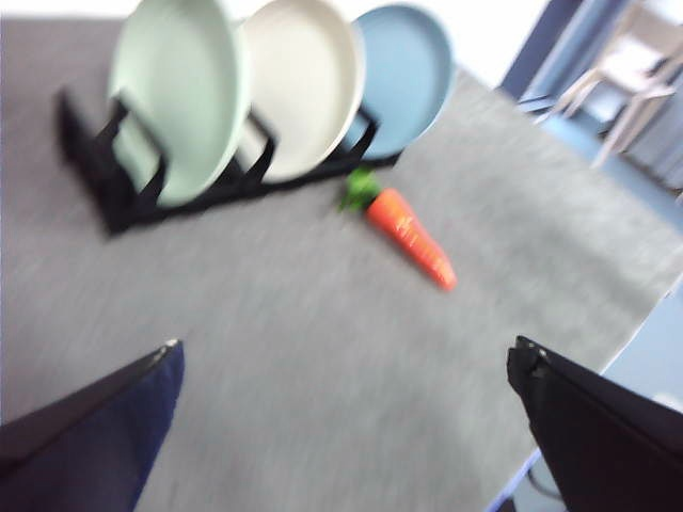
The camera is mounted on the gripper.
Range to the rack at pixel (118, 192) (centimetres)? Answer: 45.3
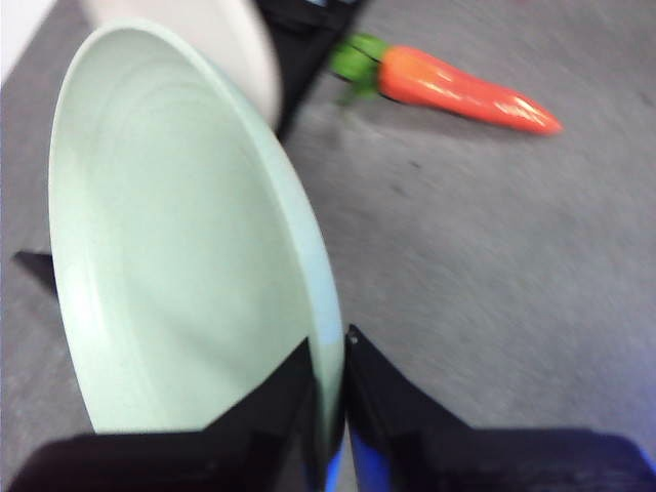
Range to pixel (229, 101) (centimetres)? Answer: 12.0
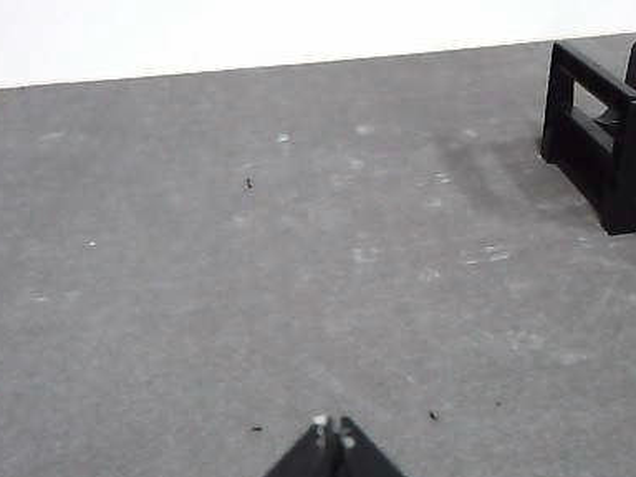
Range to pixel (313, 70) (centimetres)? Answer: 74.5
